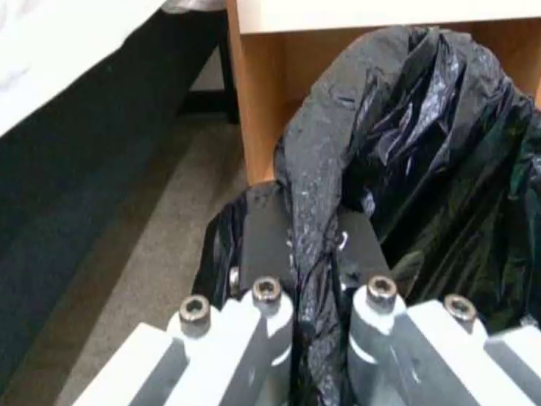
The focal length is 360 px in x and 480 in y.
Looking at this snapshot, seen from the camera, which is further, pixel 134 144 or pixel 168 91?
pixel 168 91

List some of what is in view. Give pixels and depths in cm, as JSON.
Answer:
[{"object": "black liner", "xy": [444, 163], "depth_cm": 16.8}]

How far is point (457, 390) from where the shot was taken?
6.8cm

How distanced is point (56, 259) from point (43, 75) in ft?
0.46

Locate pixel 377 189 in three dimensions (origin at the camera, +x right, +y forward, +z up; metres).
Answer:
(0.047, 0.157, 0.005)

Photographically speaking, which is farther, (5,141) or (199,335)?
(5,141)

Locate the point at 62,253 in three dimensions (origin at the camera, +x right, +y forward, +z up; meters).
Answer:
(-0.189, 0.323, -0.035)

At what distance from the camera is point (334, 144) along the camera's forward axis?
4.91 inches

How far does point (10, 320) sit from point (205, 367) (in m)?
0.28

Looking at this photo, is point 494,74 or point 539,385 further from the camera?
point 494,74

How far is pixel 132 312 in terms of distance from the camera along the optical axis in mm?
562

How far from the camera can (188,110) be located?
0.98 m

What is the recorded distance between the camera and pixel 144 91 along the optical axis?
1.464ft

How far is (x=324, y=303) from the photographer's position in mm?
101

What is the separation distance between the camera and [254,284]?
96 mm

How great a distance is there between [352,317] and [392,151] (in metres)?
0.08

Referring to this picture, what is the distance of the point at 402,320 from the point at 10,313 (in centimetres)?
30.1

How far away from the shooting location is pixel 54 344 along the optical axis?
0.54 m
